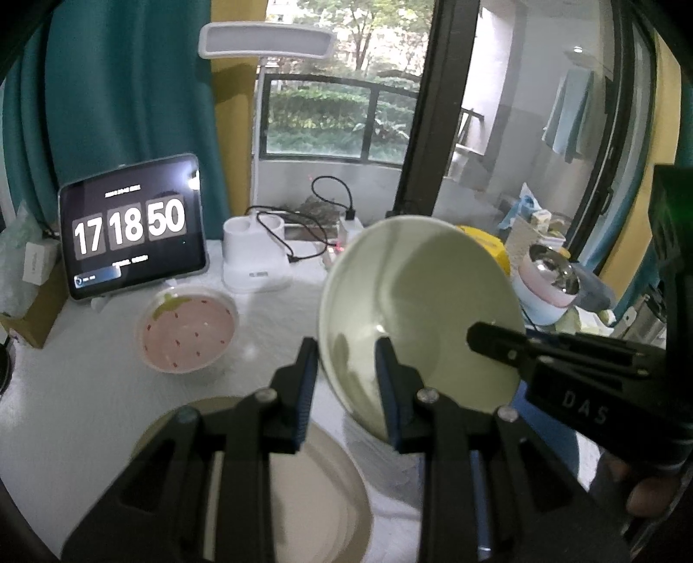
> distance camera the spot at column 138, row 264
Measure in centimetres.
Approximately 29.9 cm
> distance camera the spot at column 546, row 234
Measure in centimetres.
Approximately 41.6 cm
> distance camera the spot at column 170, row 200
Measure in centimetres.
Approximately 31.1 cm
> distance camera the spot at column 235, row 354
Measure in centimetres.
Approximately 27.7 cm
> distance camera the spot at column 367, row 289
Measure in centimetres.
Approximately 16.6 cm
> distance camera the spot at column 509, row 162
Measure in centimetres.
Approximately 57.3 cm
